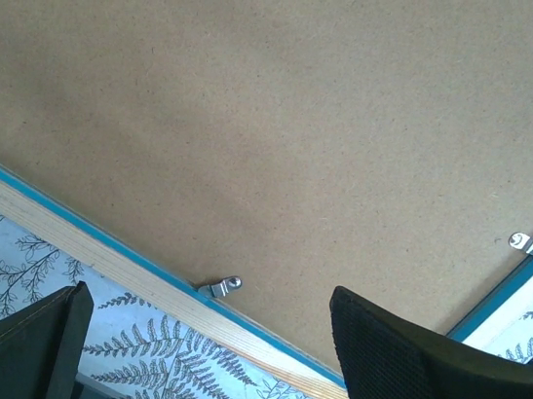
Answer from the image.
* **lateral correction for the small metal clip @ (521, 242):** right
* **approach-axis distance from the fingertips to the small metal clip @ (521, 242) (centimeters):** 5.1
